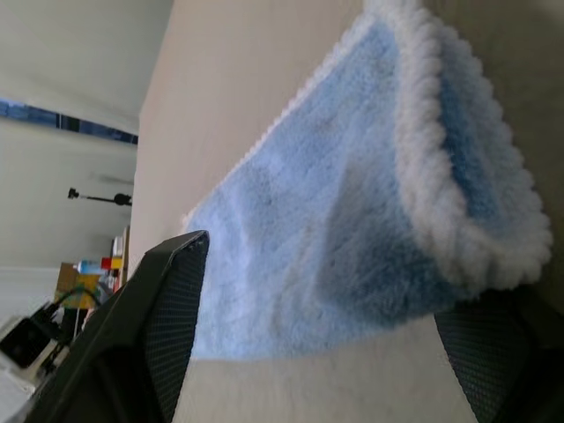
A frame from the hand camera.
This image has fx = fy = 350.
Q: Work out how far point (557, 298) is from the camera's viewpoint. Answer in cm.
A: Around 6.6 centimeters.
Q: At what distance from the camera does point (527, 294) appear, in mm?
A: Around 62 millimeters.
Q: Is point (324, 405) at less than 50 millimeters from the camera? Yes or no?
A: No.
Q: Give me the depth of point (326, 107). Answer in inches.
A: Around 4.8 inches.
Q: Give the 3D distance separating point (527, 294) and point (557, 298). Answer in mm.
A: Around 9 millimeters.
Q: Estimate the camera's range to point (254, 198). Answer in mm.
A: Around 174 millimeters.
